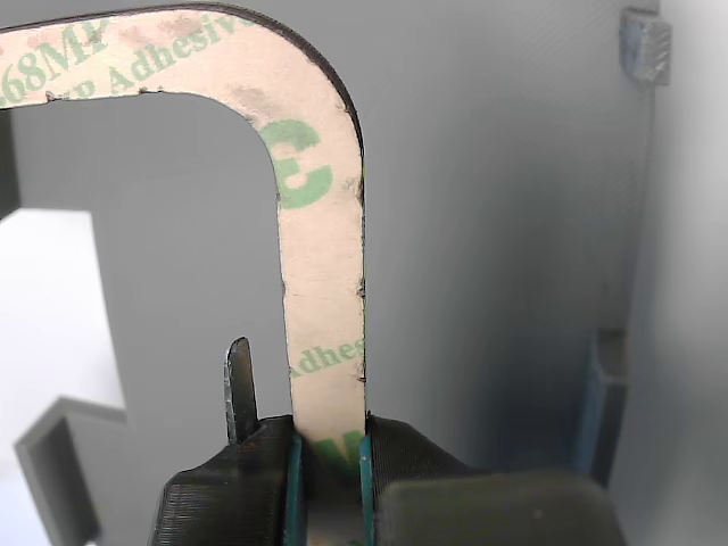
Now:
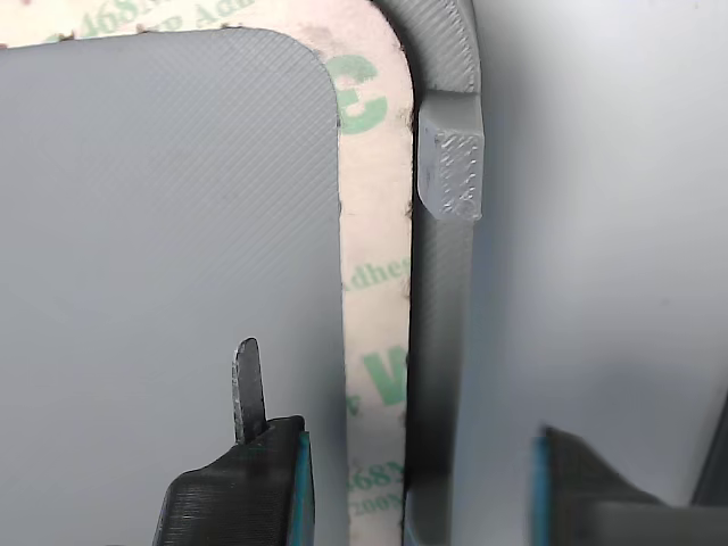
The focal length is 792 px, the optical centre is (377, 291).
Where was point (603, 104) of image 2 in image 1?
out of view
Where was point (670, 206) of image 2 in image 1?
out of view
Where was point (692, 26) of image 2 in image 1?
out of view
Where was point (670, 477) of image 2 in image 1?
out of view
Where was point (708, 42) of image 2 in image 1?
out of view
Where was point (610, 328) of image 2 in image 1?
out of view
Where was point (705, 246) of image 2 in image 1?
out of view
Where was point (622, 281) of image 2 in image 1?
out of view
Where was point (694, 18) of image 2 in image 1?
out of view
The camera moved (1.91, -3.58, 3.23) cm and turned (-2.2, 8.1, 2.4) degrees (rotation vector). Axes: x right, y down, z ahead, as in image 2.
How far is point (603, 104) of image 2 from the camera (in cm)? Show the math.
In image 1: out of view, so can't triangulate
Depth by eye ≈ 15.9 cm
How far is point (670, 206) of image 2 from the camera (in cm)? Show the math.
In image 1: out of view, so can't triangulate
Depth by eye ≈ 16.9 cm
